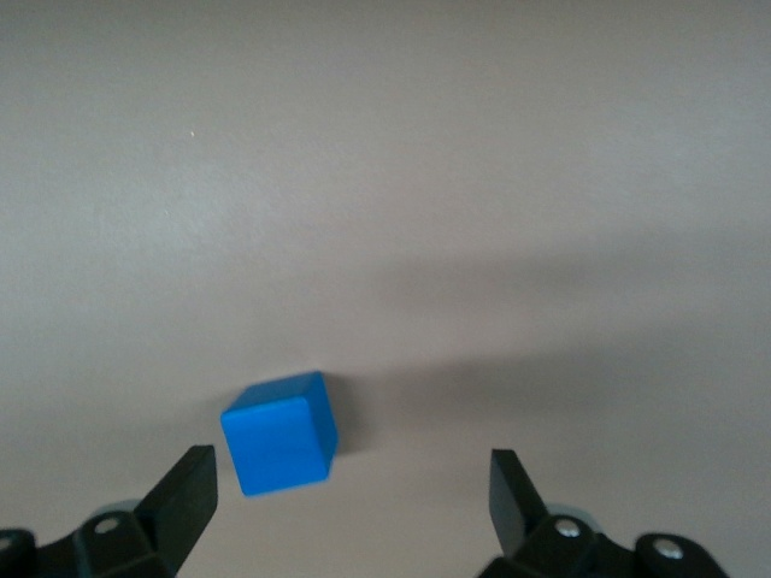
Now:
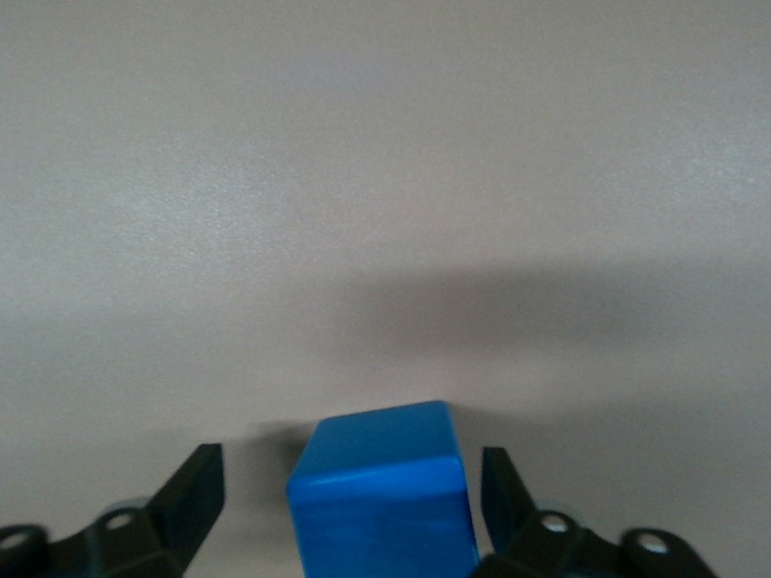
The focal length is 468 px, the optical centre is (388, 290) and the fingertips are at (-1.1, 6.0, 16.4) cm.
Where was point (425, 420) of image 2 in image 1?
[302, 381]
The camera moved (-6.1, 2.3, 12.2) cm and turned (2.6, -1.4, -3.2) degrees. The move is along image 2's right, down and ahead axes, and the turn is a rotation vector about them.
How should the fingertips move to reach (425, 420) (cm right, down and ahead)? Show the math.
Match in image 1: (302, 381)
Lens distortion: small
With the camera's turn undone = (302, 381) rotated by (-2.6, 1.4, 3.2) degrees = (307, 398)
Parallax in x = 307 - 425 = -118 px
Pixels from centre = 307 - 388 = -81 px
Depth = (focal length · move right - pixels from centre · move ahead) / parallax = (468 · (-6.1) - (-81) · 12.2) / (-118) = (-2854.8 - (-988.2)) / (-118) = -1866.6 / (-118) = 15.8 cm
Right of the camera = (x - centre x) · depth / focal length = (425 - 388) · 15.8 / 468 = 1.2 cm
Down from the camera = (y - centre y) · depth / focal length = (420 - 290) · 15.8 / 468 = 4.4 cm
Offset = (right, down, depth) - fingertips = (1.2, 4.4, 15.8) - (-1.1, 6.0, 16.4) = (2.3, -1.6, -0.6) cm
Between the fingers? maybe
